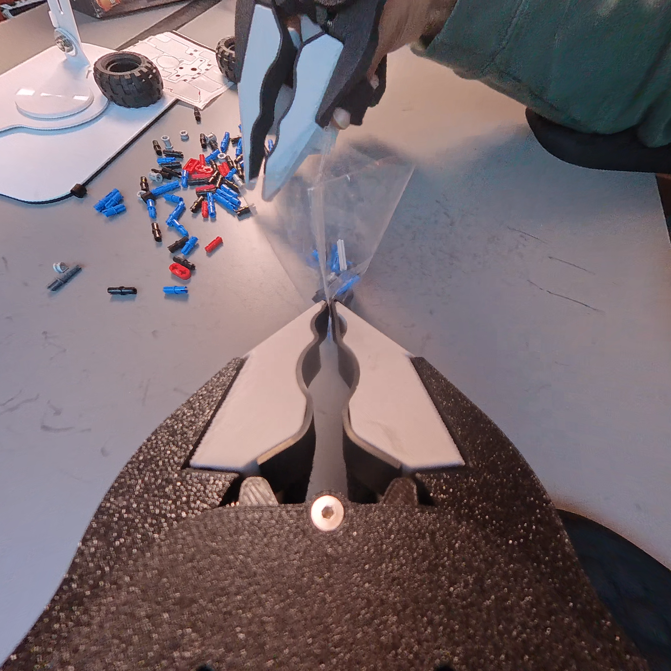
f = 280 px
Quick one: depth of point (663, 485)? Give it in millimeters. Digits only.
162
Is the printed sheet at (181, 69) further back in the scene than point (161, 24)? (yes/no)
No
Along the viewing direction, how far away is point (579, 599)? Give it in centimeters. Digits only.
4.5
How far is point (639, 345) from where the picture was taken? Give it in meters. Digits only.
0.202
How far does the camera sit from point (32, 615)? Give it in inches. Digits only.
4.8
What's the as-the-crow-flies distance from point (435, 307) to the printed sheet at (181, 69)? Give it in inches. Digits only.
15.0
